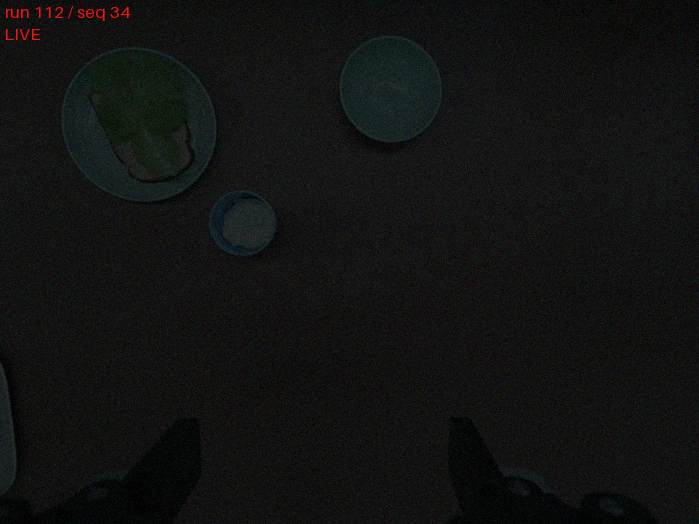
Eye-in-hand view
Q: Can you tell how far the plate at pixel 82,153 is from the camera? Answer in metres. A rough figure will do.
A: 0.56 meters.
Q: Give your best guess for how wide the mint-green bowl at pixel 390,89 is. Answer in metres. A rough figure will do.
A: 0.13 meters.
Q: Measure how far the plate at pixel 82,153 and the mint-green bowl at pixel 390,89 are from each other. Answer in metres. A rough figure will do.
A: 0.43 meters.
